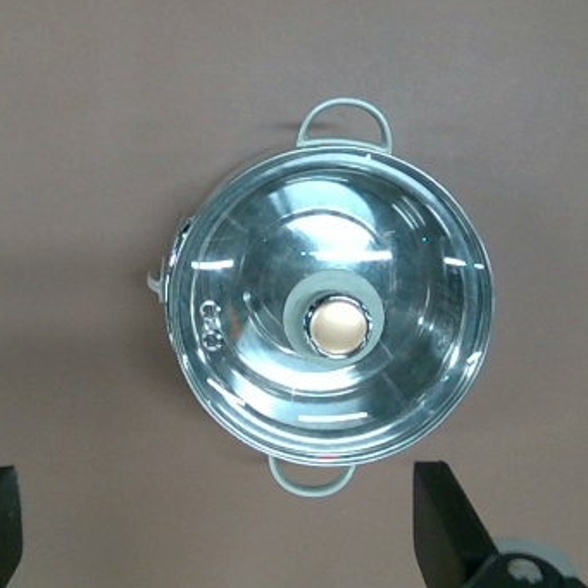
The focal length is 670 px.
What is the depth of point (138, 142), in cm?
61.0
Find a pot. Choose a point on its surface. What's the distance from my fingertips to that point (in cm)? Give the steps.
Where the fingertips would meet: at (217, 475), depth ≈ 16.4 cm
Pot: at (323, 290), depth ≈ 45.7 cm
Ahead = object depth − fingertip depth = 45.7 − 16.4 = 29.3 cm
Right of the fingertips ≈ 5.3 cm
Down from the fingertips ≈ -2.0 cm
Distance = √(ahead² + right² + down²) = √(29.3² + 5.3² + (-2.0)²) = 29.8 cm
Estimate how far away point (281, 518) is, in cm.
64.2
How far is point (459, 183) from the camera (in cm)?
61.3
